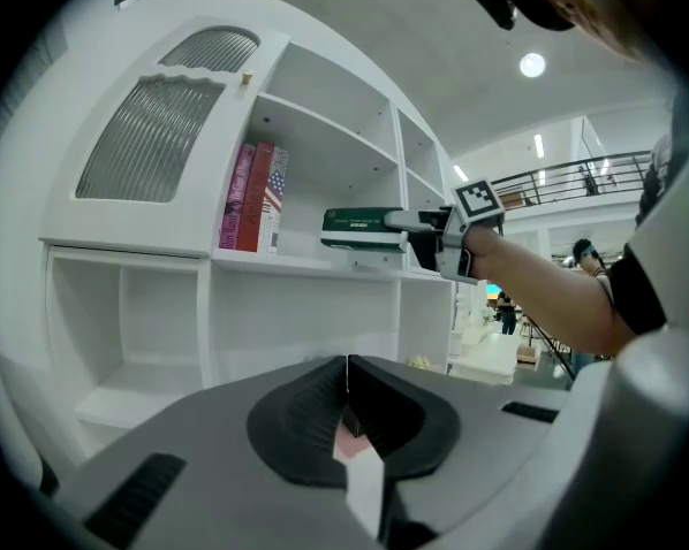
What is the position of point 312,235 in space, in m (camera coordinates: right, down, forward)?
(-0.102, -0.128, 0.545)

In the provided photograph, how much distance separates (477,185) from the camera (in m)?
0.203

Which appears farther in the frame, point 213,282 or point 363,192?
point 363,192

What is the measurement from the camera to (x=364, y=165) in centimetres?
45.1

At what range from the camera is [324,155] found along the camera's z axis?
0.416 meters

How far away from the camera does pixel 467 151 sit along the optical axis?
11.172 ft

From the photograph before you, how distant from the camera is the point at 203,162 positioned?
0.176m

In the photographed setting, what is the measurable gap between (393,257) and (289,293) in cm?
31.8

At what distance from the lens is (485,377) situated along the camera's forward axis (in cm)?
78.6

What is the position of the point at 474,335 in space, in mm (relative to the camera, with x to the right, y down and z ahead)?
(1034, 485, 1157)

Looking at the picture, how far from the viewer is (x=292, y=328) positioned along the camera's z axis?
50.6cm

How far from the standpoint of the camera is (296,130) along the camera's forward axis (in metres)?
0.324

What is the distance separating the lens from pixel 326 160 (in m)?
0.435

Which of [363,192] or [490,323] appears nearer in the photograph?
[363,192]

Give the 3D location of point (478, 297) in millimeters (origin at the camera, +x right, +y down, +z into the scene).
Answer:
(1340, 224, 1475)

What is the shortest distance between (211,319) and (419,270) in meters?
0.480

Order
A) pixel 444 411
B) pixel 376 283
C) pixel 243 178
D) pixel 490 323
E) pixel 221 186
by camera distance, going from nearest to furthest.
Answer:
pixel 444 411
pixel 221 186
pixel 243 178
pixel 376 283
pixel 490 323

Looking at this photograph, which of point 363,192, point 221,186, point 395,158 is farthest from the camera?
point 363,192

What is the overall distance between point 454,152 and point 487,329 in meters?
4.633

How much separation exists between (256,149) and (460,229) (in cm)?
40.8

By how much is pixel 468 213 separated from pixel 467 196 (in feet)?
0.094

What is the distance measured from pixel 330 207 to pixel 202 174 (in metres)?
0.440
